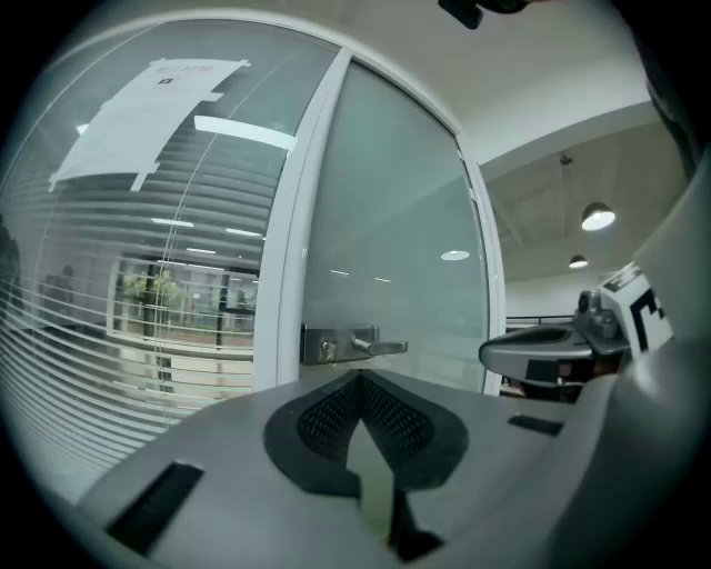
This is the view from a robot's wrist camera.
pixel x=350, y=212 observed depth - 37.2 centimeters
pixel x=433, y=267 minus pixel x=350, y=170 depth - 13.0 centimeters
camera depth of pixel x=403, y=362 - 41.2 centimeters
depth reading for pixel x=431, y=288 - 49.9 centimeters
pixel x=431, y=288 ↔ pixel x=433, y=267 distance - 7.4 centimeters
estimated 3D distance, pixel x=350, y=170 to pixel x=468, y=228 - 65.8 centimeters
